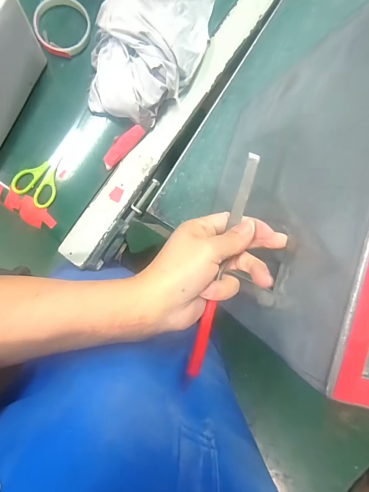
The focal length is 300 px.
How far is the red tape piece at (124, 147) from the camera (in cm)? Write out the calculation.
Edge pixels: (104, 164), (142, 126)
True size ≈ 8.1 cm
Size in the image = √((142 − 104)² + (164 − 126)²) = 54 px
Distance = focal length × true size ÷ size in the image = 300 × 8.1 ÷ 54 = 45.0 cm
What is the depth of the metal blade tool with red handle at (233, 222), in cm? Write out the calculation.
Edge pixels: (254, 154), (190, 378)
True size ≈ 18.7 cm
Size in the image = √((254 − 190)² + (378 − 154)²) = 233 px
Distance = focal length × true size ÷ size in the image = 300 × 18.7 ÷ 233 = 24.1 cm
